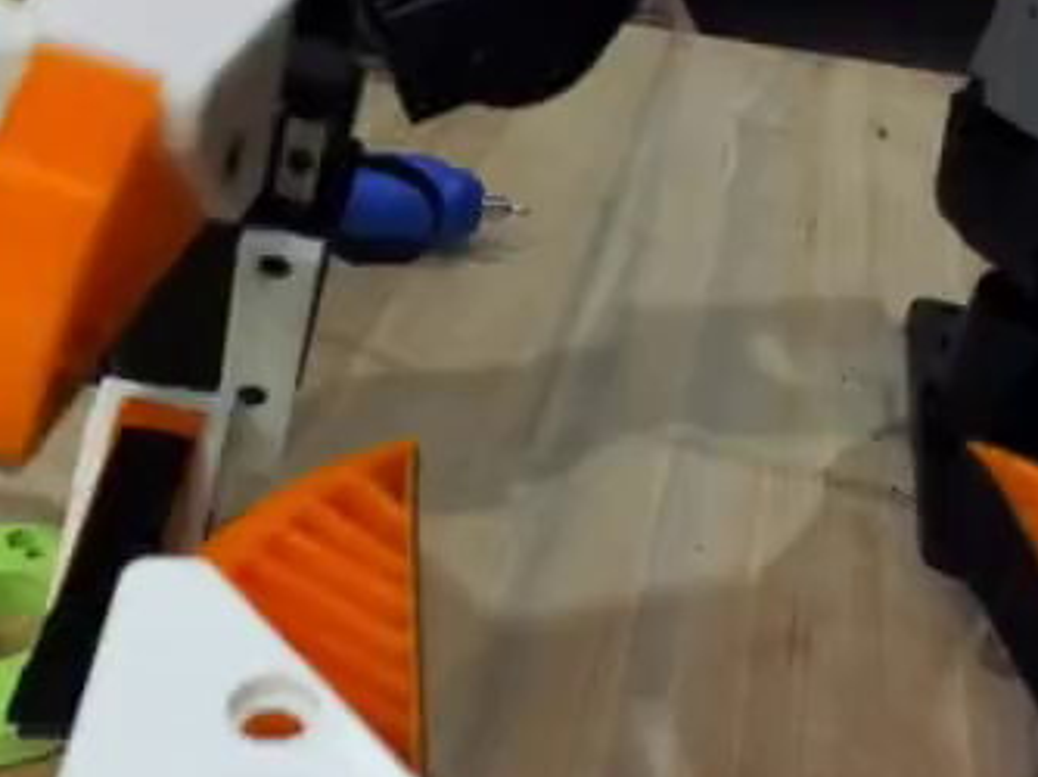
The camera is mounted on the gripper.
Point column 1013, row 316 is 6.4 cm above the table.
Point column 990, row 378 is 4.2 cm above the table.
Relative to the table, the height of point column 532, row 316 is 0.0 cm.
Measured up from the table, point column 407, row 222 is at 2.2 cm.
